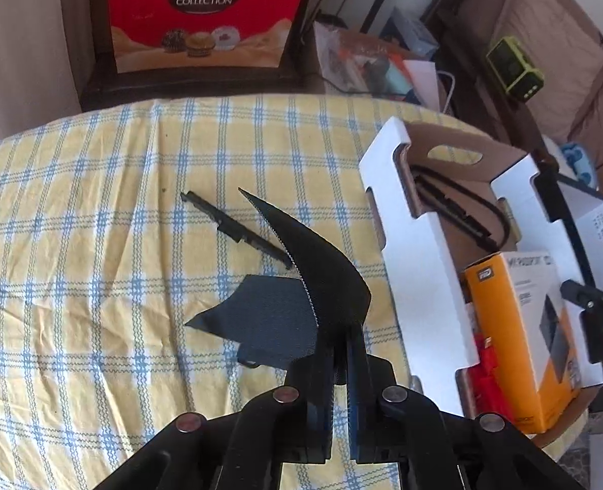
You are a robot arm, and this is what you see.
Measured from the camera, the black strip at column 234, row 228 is 20.6 centimetres away.
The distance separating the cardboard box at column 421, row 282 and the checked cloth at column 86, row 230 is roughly 22.3 centimetres.
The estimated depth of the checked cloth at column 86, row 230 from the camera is 17.8 centimetres.
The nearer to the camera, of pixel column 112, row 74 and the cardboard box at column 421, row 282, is the cardboard box at column 421, row 282.
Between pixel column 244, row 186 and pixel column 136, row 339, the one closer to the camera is pixel column 136, row 339.
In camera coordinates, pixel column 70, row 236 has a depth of 17.3 centimetres.
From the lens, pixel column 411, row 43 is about 71.9 centimetres away.
